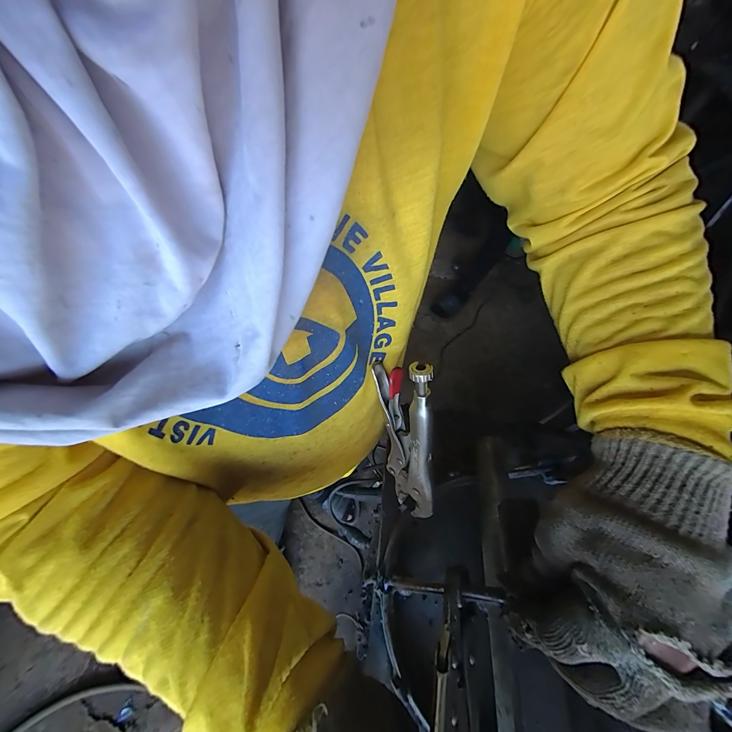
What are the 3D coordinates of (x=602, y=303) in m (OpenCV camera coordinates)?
(0.155, -0.041, 0.210)

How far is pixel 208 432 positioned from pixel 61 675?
3.931 feet

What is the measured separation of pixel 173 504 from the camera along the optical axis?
0.202 m

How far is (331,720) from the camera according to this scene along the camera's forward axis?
15.3cm

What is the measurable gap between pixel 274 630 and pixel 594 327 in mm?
270

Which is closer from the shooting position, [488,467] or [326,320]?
[326,320]

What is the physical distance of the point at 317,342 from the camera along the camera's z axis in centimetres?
20.2

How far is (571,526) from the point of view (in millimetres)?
187

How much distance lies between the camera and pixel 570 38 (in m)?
0.153

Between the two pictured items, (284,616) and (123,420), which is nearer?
(123,420)

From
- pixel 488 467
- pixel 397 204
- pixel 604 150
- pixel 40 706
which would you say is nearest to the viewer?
pixel 397 204

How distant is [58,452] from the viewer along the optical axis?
174 mm

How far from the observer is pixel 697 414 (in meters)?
0.169

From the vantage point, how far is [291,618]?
18.1 cm

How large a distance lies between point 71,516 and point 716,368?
365 mm

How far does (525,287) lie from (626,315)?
5.244 feet

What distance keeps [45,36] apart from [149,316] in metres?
0.085

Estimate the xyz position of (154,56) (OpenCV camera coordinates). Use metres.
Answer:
(-0.061, -0.088, 0.091)

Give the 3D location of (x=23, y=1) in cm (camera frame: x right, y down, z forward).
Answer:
(-8.8, -9.4, 8.2)

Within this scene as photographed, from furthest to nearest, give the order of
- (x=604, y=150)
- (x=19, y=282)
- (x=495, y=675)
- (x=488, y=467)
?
1. (x=488, y=467)
2. (x=495, y=675)
3. (x=604, y=150)
4. (x=19, y=282)

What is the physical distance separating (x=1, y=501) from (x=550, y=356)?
1.620m

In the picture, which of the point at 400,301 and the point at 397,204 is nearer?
the point at 397,204

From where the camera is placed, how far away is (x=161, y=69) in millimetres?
93
